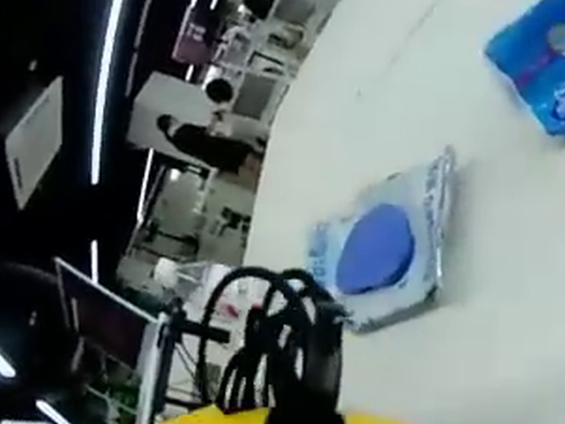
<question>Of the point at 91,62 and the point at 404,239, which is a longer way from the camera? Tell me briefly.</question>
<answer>The point at 91,62, by depth.</answer>
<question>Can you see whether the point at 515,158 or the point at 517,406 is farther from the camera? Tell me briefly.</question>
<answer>The point at 515,158, I'd say.</answer>
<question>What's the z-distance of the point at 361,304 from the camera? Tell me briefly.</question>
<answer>Approximately 32.0cm.</answer>
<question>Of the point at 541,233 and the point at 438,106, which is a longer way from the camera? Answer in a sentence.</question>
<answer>The point at 438,106 is the more distant one.</answer>
